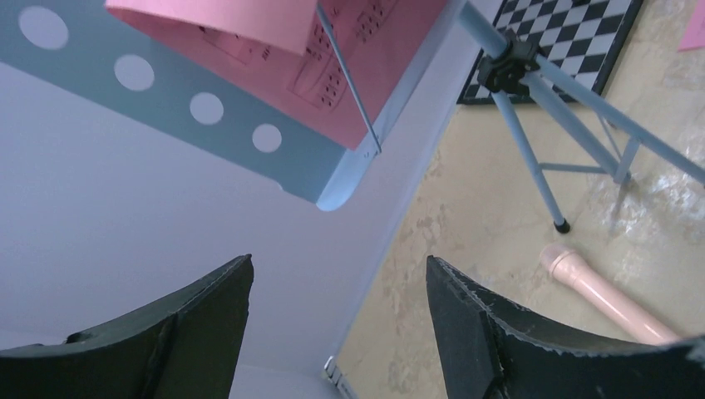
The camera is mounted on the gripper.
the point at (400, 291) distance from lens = 78 cm.
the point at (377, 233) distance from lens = 88 cm.
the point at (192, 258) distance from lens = 71 cm.
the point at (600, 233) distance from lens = 51 cm.
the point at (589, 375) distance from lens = 5 cm.
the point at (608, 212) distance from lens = 51 cm.
